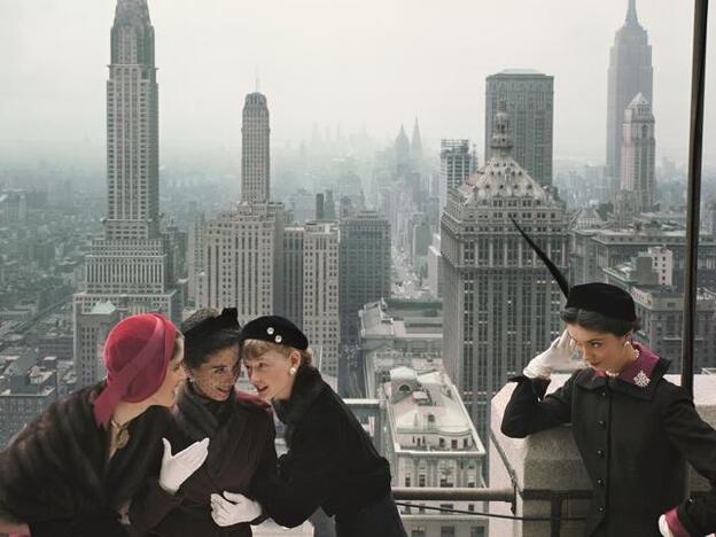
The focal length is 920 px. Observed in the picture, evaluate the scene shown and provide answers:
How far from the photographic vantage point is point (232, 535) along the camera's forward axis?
150 cm

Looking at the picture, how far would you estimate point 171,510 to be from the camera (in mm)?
1475

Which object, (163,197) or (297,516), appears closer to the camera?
(297,516)

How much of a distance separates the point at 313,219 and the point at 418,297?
2406 millimetres

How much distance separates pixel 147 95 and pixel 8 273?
4323 mm

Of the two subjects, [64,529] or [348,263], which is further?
[348,263]

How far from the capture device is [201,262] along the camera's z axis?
560 cm

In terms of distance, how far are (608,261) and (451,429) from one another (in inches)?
61.7

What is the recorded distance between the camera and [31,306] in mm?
4004

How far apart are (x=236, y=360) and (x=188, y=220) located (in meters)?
4.56

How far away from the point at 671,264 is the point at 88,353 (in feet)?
5.19

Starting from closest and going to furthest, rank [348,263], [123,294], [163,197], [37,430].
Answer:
1. [37,430]
2. [123,294]
3. [163,197]
4. [348,263]

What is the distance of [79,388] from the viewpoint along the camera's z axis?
58.2 inches

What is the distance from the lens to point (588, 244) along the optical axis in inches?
227

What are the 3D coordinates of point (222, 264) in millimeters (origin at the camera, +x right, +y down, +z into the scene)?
(-710, -21, 4828)

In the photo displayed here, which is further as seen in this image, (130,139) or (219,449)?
(130,139)

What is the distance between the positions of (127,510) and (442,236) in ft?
23.2

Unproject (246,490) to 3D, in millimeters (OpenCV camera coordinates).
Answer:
(-182, 361, 1504)

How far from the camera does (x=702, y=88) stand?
69.7 inches

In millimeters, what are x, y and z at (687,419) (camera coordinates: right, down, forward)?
(534, 244, 1497)

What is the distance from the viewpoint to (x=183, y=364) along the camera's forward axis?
4.79ft

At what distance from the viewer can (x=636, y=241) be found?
574 cm

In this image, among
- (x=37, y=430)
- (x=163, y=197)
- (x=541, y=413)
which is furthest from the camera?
(x=163, y=197)
